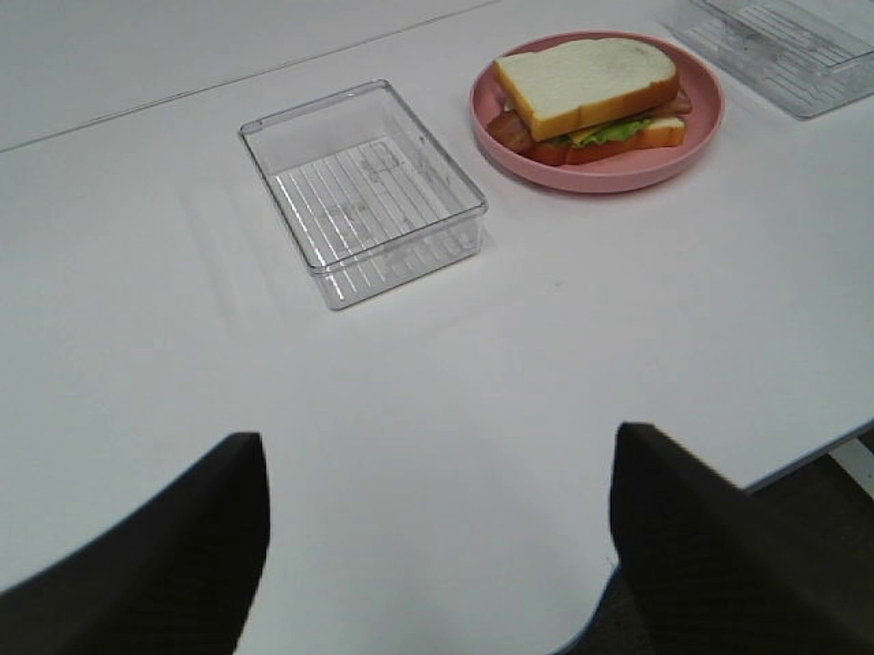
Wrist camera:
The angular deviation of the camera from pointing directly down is 39 deg.
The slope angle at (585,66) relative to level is 1 deg.
